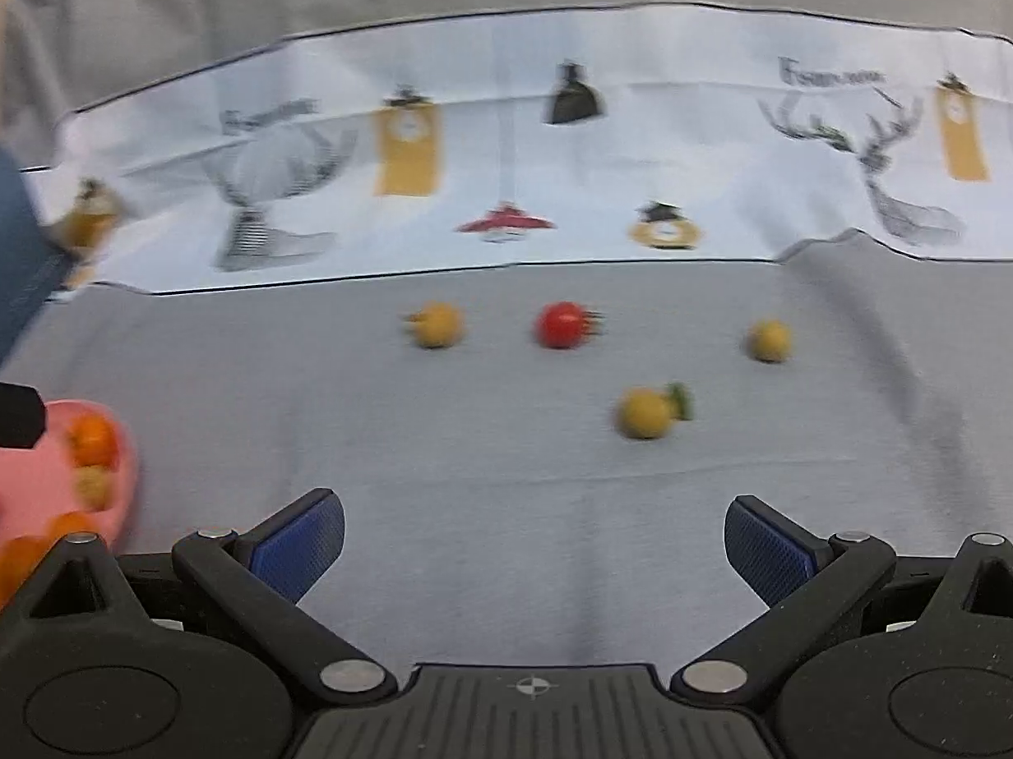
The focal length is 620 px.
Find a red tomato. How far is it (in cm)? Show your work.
Pixel: (562, 324)
Endpoints: (536, 325), (589, 325)
Size in pixels = 589 - 536 = 53 px
Physical size: about 3.5 cm
Distance = focal length * physical size / size in pixels = 620 * 3.5 / 53 = 40.9 cm
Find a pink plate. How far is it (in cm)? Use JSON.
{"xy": [31, 484], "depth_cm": 31.1}
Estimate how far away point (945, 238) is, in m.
0.48
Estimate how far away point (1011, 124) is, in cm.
53.5
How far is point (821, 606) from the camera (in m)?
0.07
